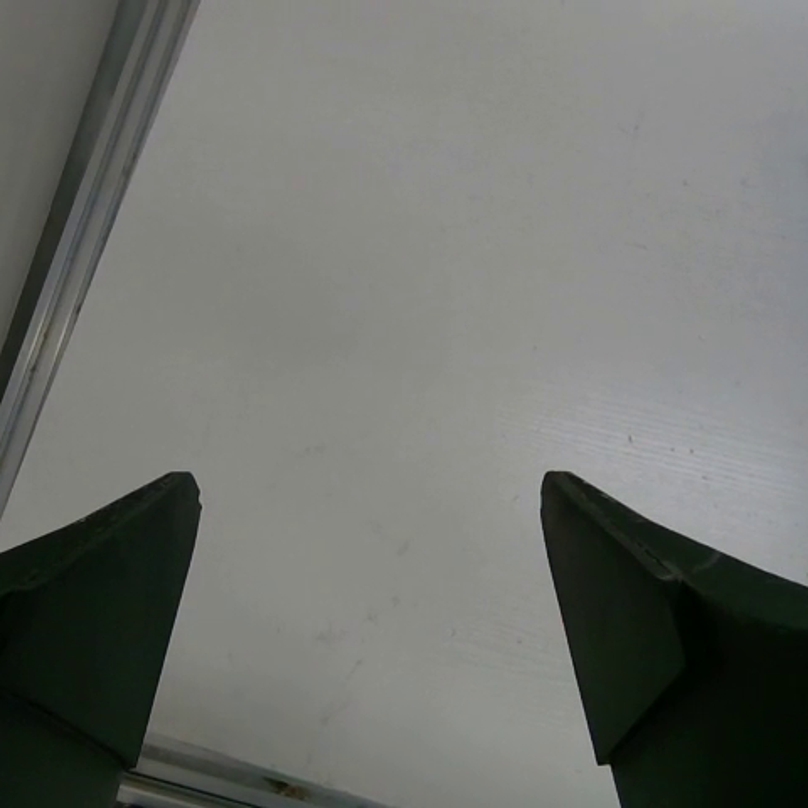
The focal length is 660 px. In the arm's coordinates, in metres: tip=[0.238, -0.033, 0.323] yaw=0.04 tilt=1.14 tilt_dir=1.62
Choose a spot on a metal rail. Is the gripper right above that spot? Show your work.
Metal rail: pixel (68, 287)
Spot straight below the gripper: (394, 550)
Error right in the image ~ -0.249 m
Error up in the image ~ 0.201 m
Image right, in the arm's axes = (cos(yaw), sin(yaw)) = (cos(0.04), sin(0.04)) = (0.999, 0.040)
Image up, in the arm's axes = (-sin(yaw), cos(yaw)) = (-0.040, 0.999)
Move = error right * image right + error up * image up = -0.249 * (0.999, 0.040) + 0.201 * (-0.040, 0.999) = (-0.257, 0.191) m
New position = tip + move = (0.238, -0.033) + (-0.257, 0.191) = (-0.019, 0.158) m
Distance to move = sqrt((-0.257)**2 + 0.191**2) = 0.320 m
Lined up (within 0.02 m)? 0.320 >= 0.02, so no
